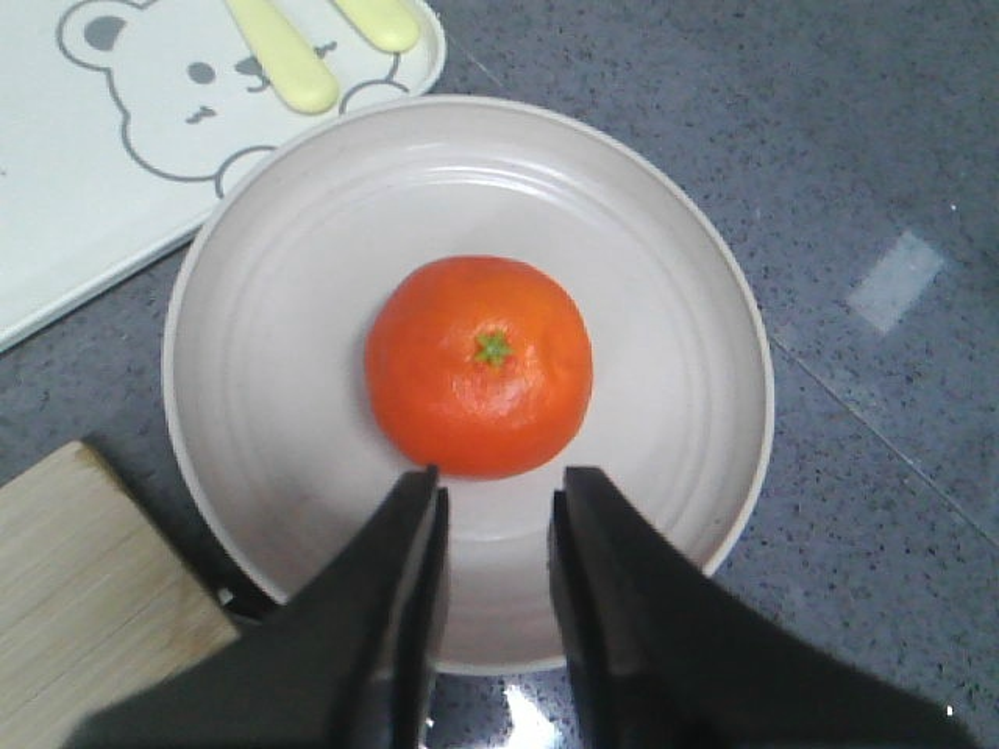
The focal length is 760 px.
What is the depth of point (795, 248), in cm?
32.0
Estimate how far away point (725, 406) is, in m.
0.271
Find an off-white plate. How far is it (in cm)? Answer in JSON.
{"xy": [400, 186], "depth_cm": 28.4}
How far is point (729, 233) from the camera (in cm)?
31.7
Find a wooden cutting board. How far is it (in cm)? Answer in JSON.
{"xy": [105, 615], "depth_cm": 20.9}
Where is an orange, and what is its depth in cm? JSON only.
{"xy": [476, 350], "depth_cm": 21.4}
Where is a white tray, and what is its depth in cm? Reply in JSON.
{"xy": [116, 170], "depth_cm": 27.2}
